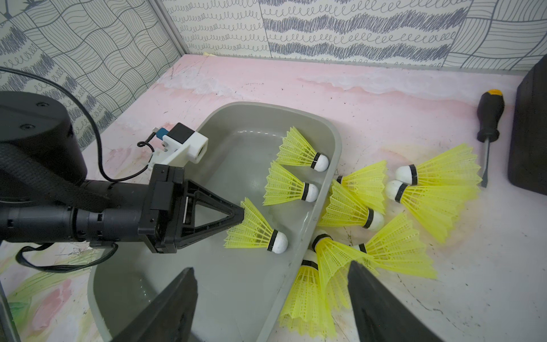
- How far must the arm move sideways so the gripper is aligned with the yellow-green shuttlecock @ (253, 234)?
- 2.3 cm left
- quick check: the screwdriver left or right of the tool tip
- right
- Report the distance the yellow-green shuttlecock @ (253, 234) lies ahead of the fingertips along the gripper's heading.
- 12.0 cm
- Estimate how much forward motion is left before the fingertips draw level with the screwdriver.
- 22.2 cm
